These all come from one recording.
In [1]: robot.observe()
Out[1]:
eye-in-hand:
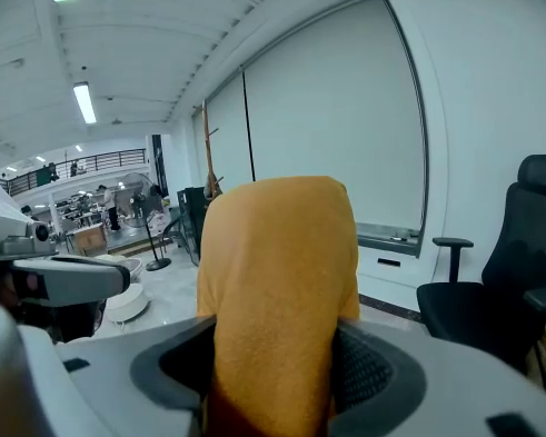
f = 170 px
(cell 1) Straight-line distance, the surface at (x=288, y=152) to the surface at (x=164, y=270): 7.1 feet.
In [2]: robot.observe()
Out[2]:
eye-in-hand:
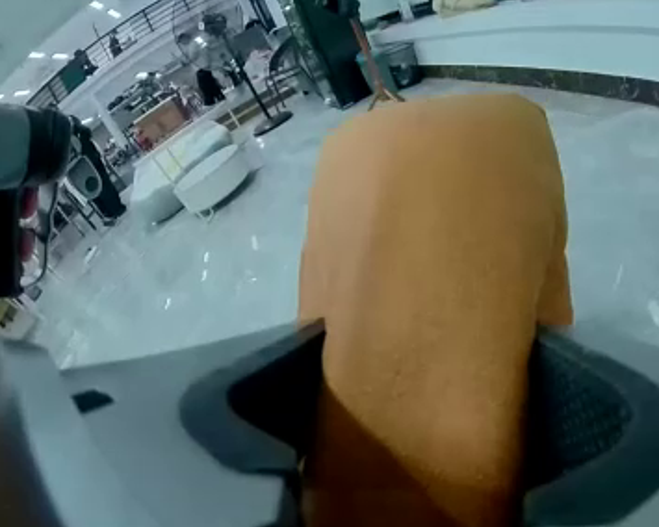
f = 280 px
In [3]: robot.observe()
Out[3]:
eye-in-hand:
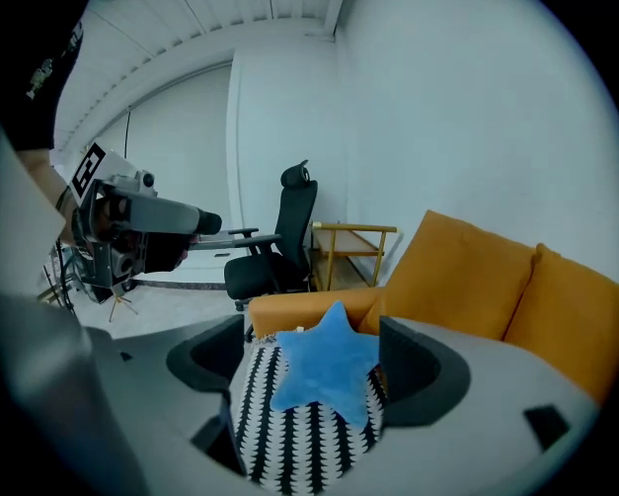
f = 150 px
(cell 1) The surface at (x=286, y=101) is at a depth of 4.8 feet.
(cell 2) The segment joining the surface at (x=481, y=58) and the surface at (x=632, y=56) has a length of 2.5 feet.
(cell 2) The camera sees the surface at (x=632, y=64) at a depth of 1.3 feet.
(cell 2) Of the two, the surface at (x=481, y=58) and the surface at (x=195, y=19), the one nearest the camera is the surface at (x=481, y=58).
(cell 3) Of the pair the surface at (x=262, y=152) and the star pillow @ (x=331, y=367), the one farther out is the surface at (x=262, y=152).
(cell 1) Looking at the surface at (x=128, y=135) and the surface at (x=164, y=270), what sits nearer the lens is the surface at (x=164, y=270).
